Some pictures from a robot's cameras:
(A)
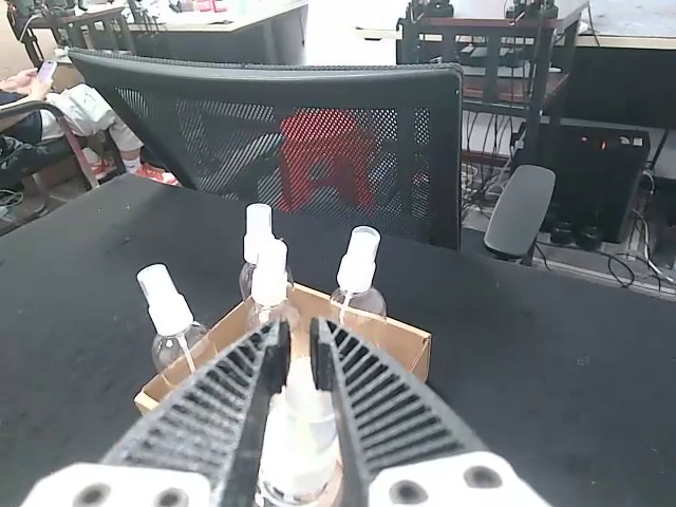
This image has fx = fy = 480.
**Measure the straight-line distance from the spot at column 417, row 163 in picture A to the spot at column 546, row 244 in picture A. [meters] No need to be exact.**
Approx. 1.04 m.

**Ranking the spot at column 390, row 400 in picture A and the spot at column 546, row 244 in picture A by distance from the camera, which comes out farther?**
The spot at column 546, row 244 in picture A.

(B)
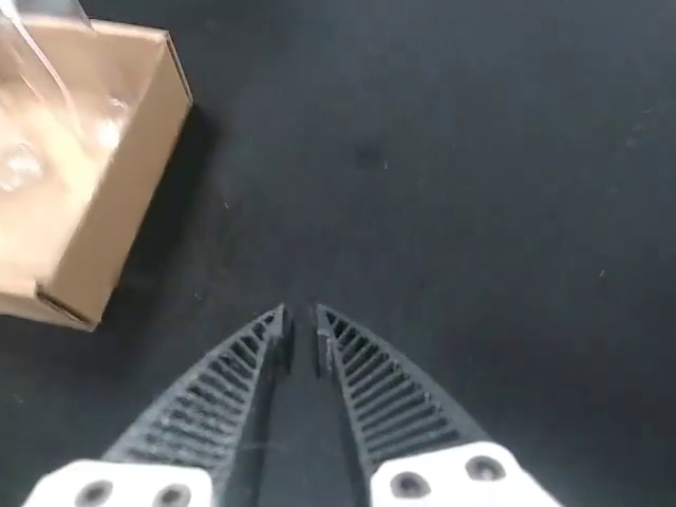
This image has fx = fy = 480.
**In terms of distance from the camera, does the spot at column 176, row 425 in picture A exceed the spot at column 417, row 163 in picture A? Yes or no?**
No.

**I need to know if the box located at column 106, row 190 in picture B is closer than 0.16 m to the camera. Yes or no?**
No.

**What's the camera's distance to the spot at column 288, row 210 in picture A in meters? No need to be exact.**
Approx. 0.60 m.

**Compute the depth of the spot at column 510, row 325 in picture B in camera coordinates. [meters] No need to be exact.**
Approx. 0.23 m.

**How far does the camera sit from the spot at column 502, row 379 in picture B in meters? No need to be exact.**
Approx. 0.22 m.

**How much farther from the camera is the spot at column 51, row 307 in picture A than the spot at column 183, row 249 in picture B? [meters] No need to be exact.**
0.23 m.

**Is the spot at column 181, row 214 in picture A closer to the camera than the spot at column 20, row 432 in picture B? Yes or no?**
No.

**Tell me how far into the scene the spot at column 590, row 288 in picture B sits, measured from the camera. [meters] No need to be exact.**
Approx. 0.23 m.

